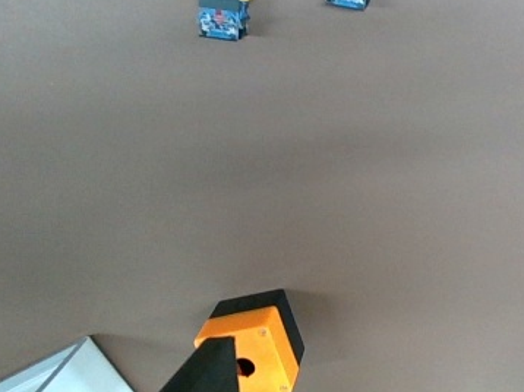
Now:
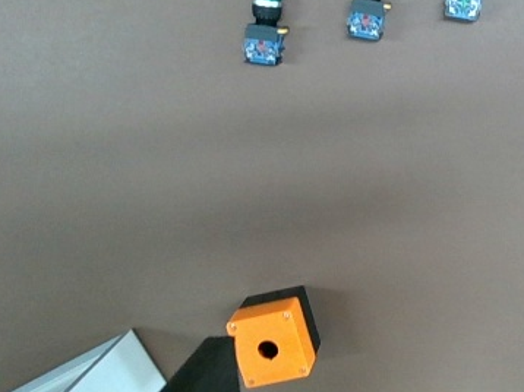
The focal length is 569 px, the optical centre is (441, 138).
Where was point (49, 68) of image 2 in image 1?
out of view
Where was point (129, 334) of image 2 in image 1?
[87, 341]
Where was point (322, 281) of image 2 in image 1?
[304, 284]
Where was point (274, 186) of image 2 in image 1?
[244, 180]
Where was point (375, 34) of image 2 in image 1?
[360, 2]
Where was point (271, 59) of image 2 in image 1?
[232, 32]
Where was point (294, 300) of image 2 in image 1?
[272, 310]
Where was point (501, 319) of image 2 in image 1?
[506, 323]
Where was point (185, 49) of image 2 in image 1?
[127, 17]
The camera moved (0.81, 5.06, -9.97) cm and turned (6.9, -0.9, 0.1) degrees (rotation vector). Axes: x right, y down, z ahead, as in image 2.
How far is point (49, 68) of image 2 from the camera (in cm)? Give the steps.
Match in image 1: out of view, so can't triangulate
Estimated depth ~ 60.5 cm
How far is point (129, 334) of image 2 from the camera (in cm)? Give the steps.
Match in image 1: (87, 341)
Lens distortion: small
With the camera's turn undone = (87, 341) rotated by (-6.9, 0.9, -0.1) degrees = (82, 420)
Parallax in y = 420 - 334 = 86 px
Pixels from centre = 420 - 138 = 282 px
Depth = (focal length * move down - pixels from centre * move ahead) / parallax = (569 * 5.06 - 282 * (-9.97)) / 86 = (2879.14 - (-2811.54)) / 86 = 5690.68 / 86 = 66.2 cm
